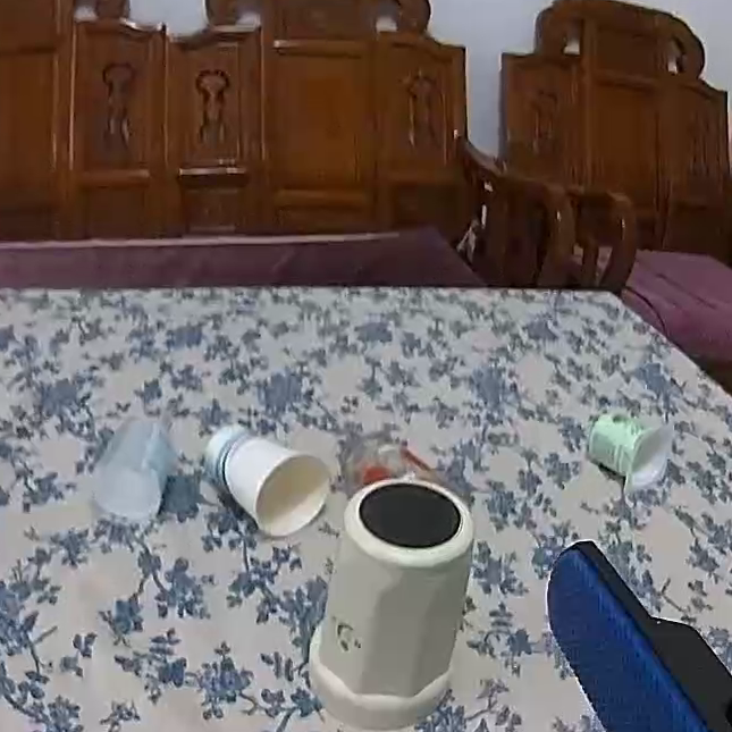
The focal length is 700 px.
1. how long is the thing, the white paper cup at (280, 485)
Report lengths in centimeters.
about 10.1cm
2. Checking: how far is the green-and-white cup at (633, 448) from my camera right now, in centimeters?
about 55.8cm
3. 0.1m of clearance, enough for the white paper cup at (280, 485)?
yes
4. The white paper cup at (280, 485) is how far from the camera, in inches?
about 20.6in
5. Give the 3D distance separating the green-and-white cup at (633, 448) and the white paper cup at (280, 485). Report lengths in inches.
about 12.5in
